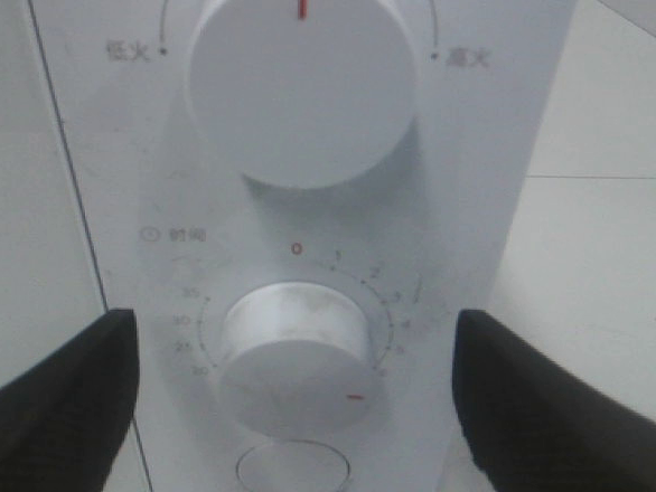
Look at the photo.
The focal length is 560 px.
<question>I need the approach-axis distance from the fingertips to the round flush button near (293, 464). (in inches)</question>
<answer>around 1.4 in</answer>
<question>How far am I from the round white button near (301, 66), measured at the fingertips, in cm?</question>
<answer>around 6.1 cm</answer>
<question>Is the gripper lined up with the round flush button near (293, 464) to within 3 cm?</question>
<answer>no</answer>
